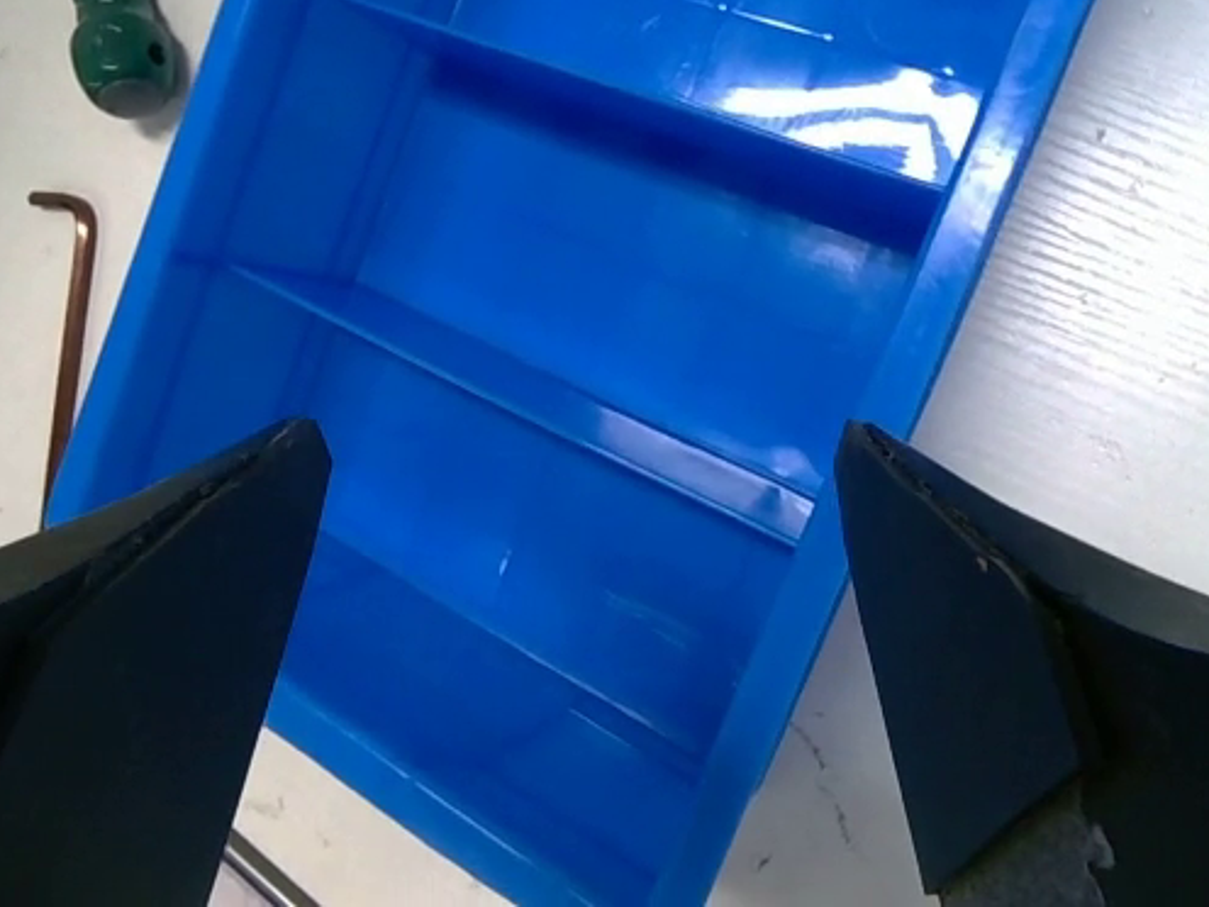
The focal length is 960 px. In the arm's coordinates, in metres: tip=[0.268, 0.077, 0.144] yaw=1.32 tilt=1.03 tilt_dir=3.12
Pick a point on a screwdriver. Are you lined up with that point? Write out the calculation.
Screwdriver: pixel (123, 42)
Spot straight below the gripper: (764, 438)
Gap right in the image ~ -0.227 m
Gap up in the image ~ 0.140 m
Image right, in the arm's axes = (cos(yaw), sin(yaw)) = (cos(1.32), sin(1.32)) = (0.248, 0.969)
Image up, in the arm's axes = (-sin(yaw), cos(yaw)) = (-0.969, 0.248)
Move = gap right * image right + gap up * image up = -0.227 * (0.248, 0.969) + 0.140 * (-0.969, 0.248) = (-0.192, -0.185) m
Target = tip + move = (0.268, 0.077) + (-0.192, -0.185) = (0.076, -0.108) m
Length of the move = sqrt((-0.192)**2 + (-0.185)**2) = 0.267 m
Lined up (within 0.02 m)? 0.267 >= 0.02, so no
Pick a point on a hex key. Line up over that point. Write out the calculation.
Hex key: pixel (86, 225)
Spot straight below the gripper: (764, 438)
Gap right in the image ~ -0.272 m
Gap up in the image ~ 0.082 m
Image right, in the arm's axes = (cos(yaw), sin(yaw)) = (cos(1.32), sin(1.32)) = (0.248, 0.969)
Image up, in the arm's axes = (-sin(yaw), cos(yaw)) = (-0.969, 0.248)
Move = gap right * image right + gap up * image up = -0.272 * (0.248, 0.969) + 0.082 * (-0.969, 0.248) = (-0.147, -0.243) m
Target = tip + move = (0.268, 0.077) + (-0.147, -0.243) = (0.121, -0.166) m
Length of the move = sqrt((-0.147)**2 + (-0.243)**2) = 0.284 m
Lined up to begin with (within 0.02 m)? 0.284 >= 0.02, so no
